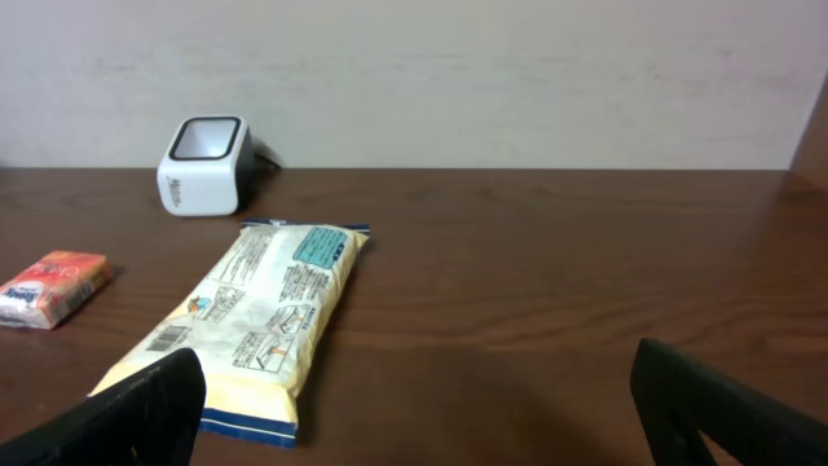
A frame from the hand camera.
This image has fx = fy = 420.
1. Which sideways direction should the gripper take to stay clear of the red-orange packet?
Right.
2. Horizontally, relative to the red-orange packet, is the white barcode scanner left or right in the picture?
Right.
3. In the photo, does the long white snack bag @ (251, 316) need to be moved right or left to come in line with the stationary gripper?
Right.
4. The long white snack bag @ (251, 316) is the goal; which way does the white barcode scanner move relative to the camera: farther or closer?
Closer.
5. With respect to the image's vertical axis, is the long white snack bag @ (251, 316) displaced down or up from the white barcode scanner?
Down.
